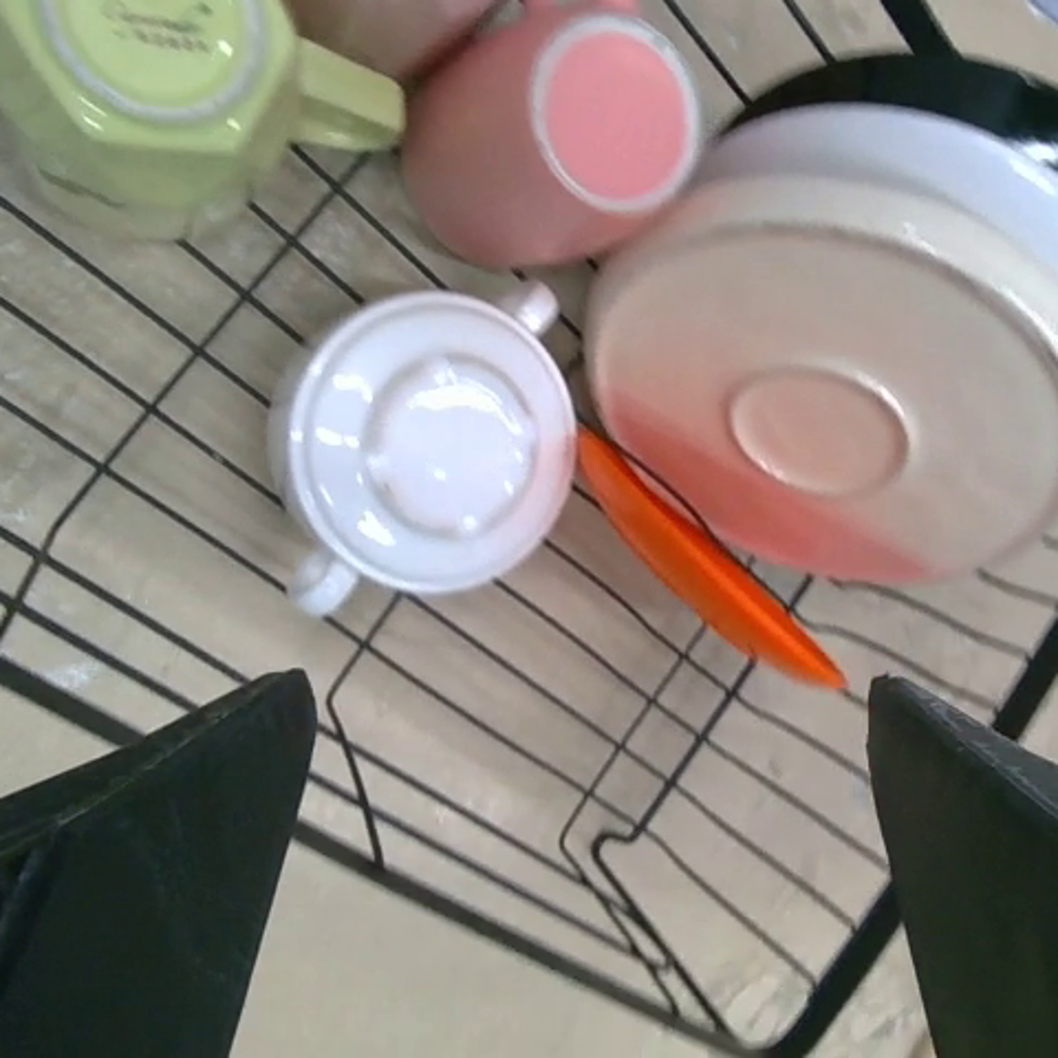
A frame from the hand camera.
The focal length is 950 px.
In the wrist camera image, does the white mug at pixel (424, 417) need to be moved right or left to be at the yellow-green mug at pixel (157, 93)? left
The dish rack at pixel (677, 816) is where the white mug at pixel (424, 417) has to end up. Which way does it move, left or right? right
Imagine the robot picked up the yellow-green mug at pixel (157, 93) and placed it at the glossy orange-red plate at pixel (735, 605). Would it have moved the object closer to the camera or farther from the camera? farther
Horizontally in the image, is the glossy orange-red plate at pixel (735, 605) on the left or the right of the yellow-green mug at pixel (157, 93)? right
